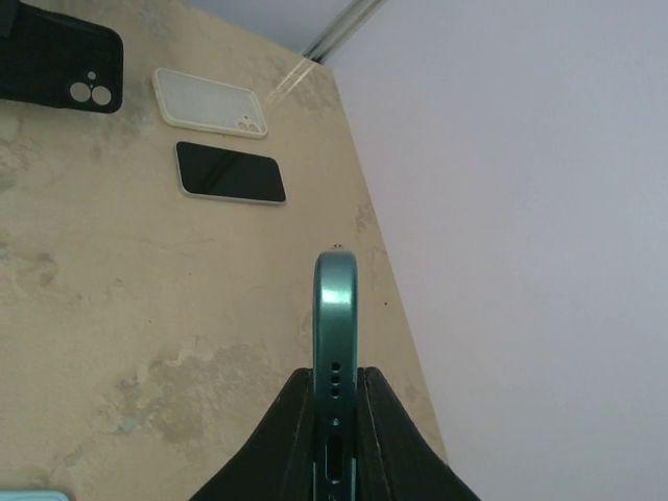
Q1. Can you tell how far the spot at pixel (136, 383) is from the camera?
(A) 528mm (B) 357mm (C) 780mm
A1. B

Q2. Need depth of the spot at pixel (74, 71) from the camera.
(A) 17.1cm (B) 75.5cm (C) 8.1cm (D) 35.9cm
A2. D

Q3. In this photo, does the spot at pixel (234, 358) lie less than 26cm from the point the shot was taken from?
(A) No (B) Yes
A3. A

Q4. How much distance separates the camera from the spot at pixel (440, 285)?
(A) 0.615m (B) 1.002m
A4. A

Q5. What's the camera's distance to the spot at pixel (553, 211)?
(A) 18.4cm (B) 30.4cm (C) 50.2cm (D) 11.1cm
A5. C

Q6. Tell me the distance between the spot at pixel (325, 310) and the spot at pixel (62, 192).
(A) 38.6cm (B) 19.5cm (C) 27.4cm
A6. A

